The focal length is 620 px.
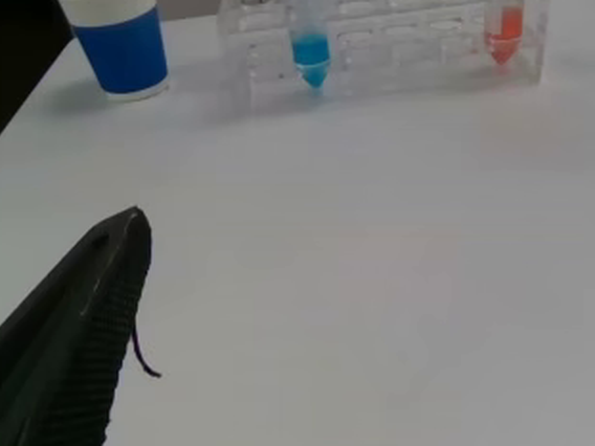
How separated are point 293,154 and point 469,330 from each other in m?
0.195

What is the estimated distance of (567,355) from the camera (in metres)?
0.269

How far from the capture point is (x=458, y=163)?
400mm

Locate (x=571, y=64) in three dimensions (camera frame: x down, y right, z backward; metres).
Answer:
(-0.126, 0.217, -0.485)

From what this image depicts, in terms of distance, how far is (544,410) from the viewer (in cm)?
24.9

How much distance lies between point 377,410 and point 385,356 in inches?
1.17

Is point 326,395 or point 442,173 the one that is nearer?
point 326,395

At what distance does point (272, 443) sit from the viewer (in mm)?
257

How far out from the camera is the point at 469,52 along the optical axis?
18.51 inches

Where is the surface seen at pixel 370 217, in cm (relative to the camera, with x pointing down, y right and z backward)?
(-0.3, 4.4, -36.8)

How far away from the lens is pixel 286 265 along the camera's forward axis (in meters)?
0.345

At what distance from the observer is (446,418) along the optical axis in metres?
0.253

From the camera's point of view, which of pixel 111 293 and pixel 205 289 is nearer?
pixel 111 293

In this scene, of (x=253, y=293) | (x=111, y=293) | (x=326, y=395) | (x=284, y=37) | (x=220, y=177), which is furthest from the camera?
(x=284, y=37)

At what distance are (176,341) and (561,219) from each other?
0.221 meters

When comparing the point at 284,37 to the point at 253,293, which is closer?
the point at 253,293

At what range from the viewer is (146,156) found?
1.510ft

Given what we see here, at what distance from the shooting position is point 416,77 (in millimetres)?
480

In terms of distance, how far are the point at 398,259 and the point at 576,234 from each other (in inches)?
3.87

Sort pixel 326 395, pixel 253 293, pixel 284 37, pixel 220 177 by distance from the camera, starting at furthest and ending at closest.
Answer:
pixel 284 37, pixel 220 177, pixel 253 293, pixel 326 395

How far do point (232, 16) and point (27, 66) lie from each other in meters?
2.521

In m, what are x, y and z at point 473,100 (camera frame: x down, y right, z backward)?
(-0.091, 0.132, -0.461)

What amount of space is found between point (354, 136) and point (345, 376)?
0.211 metres
